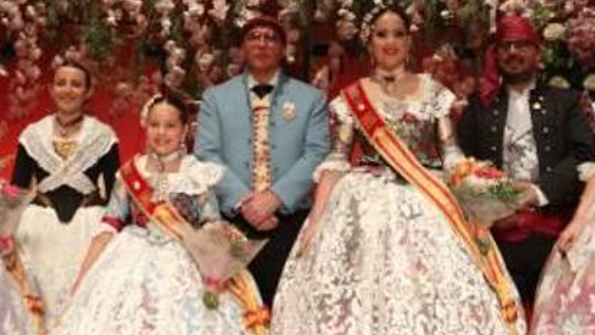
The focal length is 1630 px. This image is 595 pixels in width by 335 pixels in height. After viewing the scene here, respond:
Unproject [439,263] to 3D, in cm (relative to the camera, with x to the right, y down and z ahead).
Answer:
(45, 31, 518)

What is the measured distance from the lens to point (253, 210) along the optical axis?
574cm

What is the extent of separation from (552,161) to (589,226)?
0.49 meters

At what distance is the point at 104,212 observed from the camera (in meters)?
6.07

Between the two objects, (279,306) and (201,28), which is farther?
(201,28)

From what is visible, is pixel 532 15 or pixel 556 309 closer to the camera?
pixel 556 309

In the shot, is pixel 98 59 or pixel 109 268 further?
pixel 98 59

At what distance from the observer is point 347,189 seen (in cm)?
540

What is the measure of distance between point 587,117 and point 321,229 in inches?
42.2

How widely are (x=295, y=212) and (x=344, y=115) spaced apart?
21.4 inches

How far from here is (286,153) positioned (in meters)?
5.95

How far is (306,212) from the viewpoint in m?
5.99

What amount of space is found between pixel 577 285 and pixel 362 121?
913 millimetres

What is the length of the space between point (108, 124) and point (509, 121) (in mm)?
1965

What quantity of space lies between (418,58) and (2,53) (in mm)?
1724

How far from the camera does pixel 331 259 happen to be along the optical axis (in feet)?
17.3

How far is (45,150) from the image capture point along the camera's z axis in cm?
618

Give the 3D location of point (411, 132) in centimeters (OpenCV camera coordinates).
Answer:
(38, -12, 546)

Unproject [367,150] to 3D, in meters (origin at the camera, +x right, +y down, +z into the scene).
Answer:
(0.24, -0.06, 5.53)

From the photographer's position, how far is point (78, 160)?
614 cm

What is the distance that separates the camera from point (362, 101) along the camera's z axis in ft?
18.1
